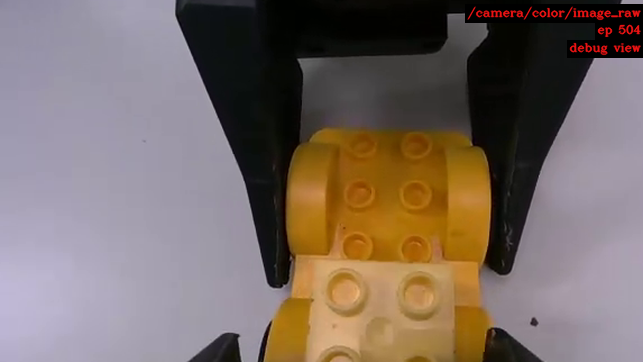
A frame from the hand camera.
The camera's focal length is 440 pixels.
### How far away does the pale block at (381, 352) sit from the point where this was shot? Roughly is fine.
About 10 centimeters

